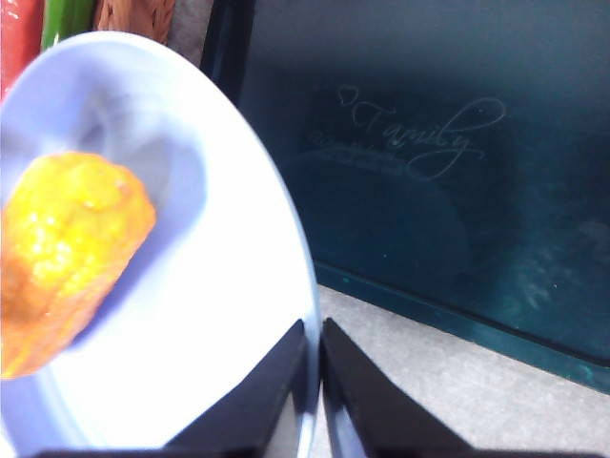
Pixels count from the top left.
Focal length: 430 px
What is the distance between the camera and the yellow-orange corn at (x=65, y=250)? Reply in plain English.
5.6 inches.
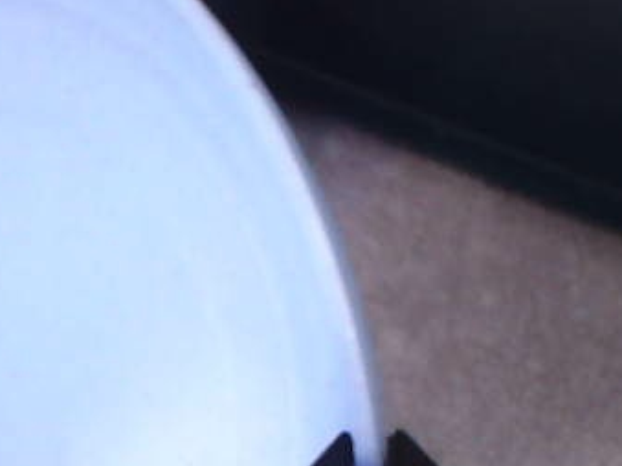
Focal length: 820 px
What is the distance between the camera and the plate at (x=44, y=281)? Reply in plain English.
6.4 inches.
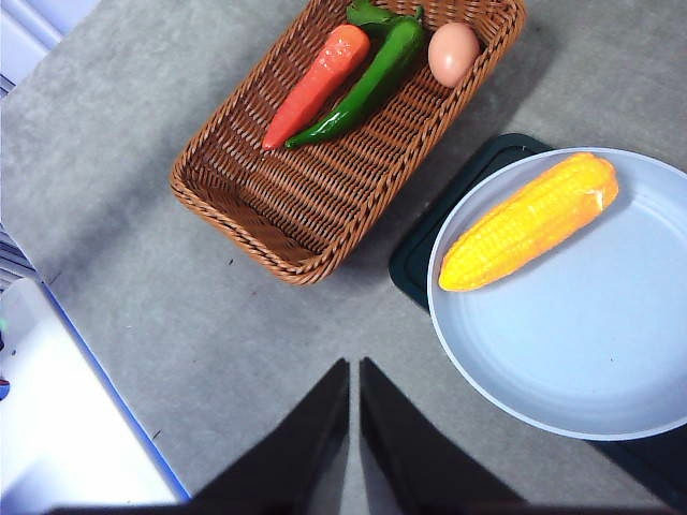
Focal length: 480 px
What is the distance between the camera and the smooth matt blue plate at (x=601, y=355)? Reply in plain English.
12.4 inches.
